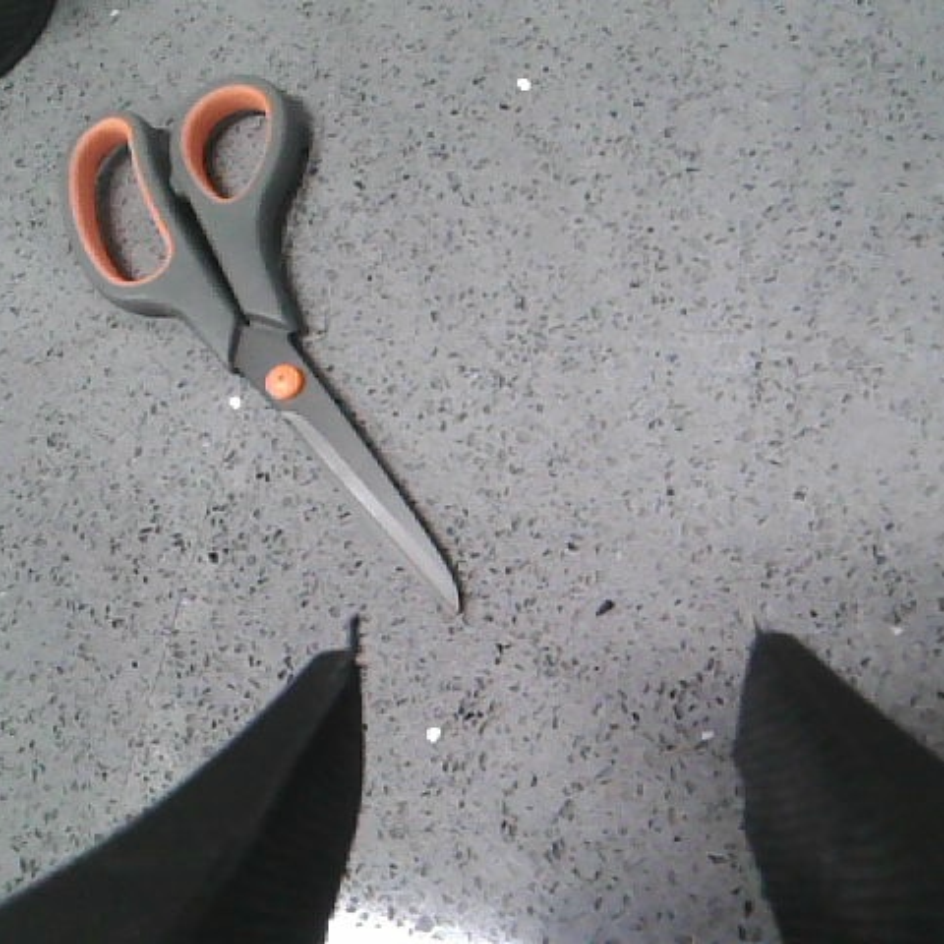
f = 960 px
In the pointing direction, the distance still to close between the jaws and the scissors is 181 millimetres.
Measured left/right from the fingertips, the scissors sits 95 millimetres left.
